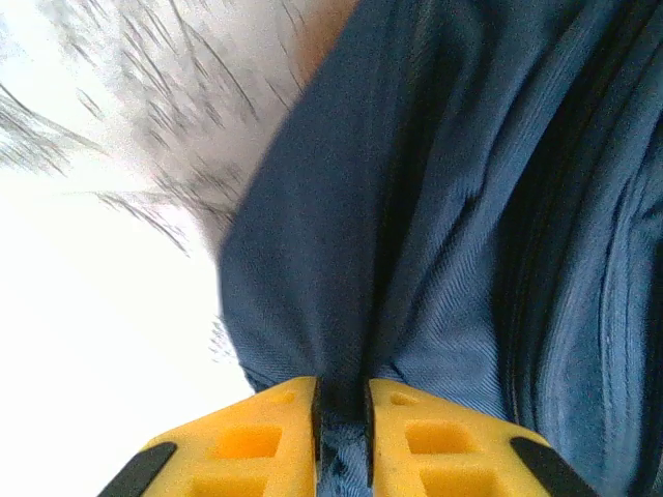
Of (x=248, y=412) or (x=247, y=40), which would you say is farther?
(x=247, y=40)

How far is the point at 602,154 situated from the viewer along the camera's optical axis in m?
0.110

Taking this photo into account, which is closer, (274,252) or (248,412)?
(248,412)

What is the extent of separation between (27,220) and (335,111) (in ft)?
0.291

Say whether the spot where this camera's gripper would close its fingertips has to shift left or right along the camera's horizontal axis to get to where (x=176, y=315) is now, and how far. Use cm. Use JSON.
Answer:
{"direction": "left", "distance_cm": 5.6}

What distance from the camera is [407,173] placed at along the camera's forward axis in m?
0.117

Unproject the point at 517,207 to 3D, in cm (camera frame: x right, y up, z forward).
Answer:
(5.5, 1.2, 12.1)

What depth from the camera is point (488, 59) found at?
114 mm

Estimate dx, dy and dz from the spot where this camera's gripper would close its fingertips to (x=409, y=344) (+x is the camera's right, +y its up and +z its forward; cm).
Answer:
(1.8, 0.9, 1.5)

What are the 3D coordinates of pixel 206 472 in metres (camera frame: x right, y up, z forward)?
(-0.018, -0.032, 0.057)

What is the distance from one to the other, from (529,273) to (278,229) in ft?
0.246

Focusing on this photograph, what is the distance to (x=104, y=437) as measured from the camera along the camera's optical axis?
13.4cm

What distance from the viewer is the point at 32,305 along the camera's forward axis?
11.3cm

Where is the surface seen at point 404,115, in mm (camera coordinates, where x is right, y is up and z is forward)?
(20, 39, 116)

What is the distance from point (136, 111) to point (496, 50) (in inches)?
4.08

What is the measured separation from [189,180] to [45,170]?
3.7 centimetres

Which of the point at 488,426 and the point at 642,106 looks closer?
the point at 488,426

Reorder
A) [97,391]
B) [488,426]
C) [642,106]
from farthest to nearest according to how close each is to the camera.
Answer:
1. [97,391]
2. [642,106]
3. [488,426]

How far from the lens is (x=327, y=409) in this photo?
3.90 inches

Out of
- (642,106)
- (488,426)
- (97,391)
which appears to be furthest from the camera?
(97,391)

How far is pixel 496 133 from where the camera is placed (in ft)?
0.352

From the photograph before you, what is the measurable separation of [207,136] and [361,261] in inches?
2.49

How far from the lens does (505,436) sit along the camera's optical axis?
0.209ft

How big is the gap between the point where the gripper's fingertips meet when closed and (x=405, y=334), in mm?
25

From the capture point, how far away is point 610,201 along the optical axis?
0.357 ft

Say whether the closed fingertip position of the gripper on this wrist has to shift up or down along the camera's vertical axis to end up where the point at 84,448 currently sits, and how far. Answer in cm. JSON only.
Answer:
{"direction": "down", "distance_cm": 3.2}

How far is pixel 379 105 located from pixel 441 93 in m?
0.019
